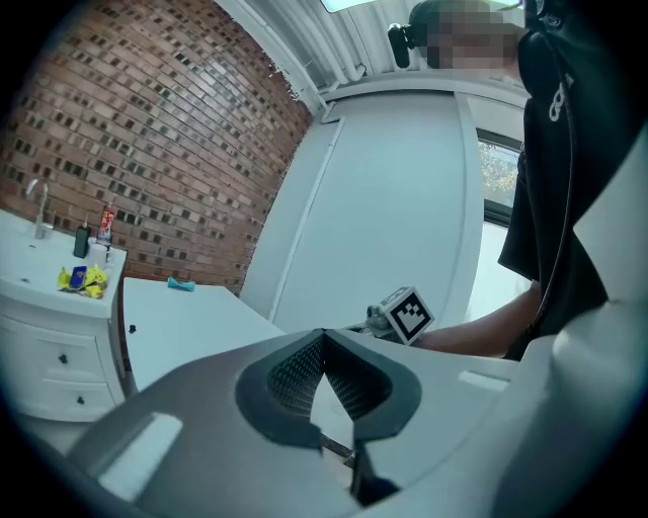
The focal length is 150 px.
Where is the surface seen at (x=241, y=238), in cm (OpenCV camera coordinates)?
(-60.3, -13.5, 103.5)

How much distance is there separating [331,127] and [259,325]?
157.8 centimetres

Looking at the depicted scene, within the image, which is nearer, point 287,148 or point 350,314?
point 350,314

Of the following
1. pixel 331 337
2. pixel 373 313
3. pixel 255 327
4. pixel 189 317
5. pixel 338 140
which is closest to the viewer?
pixel 331 337

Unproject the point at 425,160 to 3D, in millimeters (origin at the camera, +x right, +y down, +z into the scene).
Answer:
(610, -580, 729)

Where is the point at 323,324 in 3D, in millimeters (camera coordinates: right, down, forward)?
(-3, 367, 788)

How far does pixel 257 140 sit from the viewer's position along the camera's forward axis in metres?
0.89

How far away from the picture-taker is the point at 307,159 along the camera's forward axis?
112.8 cm

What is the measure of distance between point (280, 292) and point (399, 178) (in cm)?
100.2

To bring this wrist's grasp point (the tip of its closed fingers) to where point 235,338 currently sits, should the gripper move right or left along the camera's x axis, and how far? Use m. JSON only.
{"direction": "left", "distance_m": 0.336}

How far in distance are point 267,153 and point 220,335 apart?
1207 millimetres

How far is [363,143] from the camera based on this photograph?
36.90 inches

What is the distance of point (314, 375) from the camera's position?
0.09 m

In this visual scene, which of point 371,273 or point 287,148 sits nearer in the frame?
point 371,273

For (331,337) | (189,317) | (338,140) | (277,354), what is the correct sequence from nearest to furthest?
1. (277,354)
2. (331,337)
3. (189,317)
4. (338,140)

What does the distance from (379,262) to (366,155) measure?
2.423 feet

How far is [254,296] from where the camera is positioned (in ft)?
3.42

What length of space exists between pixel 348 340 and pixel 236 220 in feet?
3.66

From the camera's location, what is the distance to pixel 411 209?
721 millimetres

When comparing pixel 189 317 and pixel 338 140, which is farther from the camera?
pixel 338 140

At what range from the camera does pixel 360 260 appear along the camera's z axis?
782 mm

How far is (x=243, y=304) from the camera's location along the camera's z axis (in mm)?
791

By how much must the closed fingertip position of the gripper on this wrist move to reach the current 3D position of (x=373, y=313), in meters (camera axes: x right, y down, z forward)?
(0.078, 0.046, 0.142)

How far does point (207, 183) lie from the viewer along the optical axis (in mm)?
727

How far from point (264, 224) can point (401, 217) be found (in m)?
0.97

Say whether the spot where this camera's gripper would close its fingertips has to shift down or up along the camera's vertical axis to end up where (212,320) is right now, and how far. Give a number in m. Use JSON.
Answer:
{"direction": "down", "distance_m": 0.205}

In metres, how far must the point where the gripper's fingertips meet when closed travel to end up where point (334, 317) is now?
0.72
